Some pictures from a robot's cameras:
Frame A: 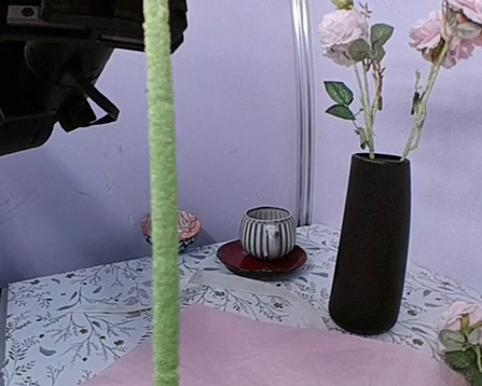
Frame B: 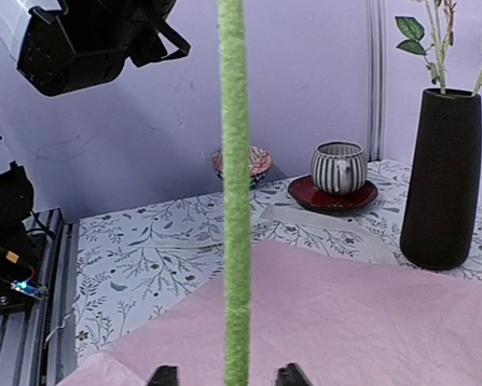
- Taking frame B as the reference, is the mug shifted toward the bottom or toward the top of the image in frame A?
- Toward the bottom
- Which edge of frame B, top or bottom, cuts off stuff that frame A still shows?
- Top
